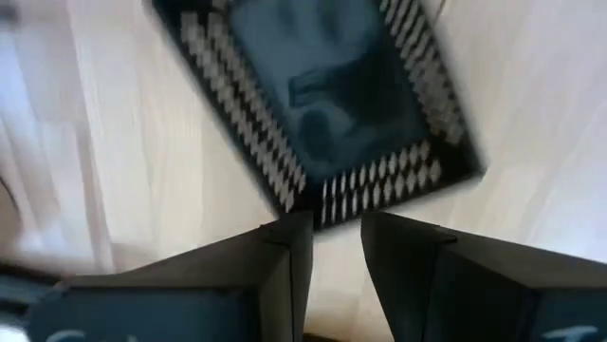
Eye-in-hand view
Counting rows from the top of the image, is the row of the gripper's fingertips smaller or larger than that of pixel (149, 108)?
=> larger
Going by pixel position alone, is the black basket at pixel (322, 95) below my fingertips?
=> no
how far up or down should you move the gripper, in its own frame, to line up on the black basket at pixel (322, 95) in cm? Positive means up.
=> +3.5
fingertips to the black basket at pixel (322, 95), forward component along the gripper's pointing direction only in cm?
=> 10.7
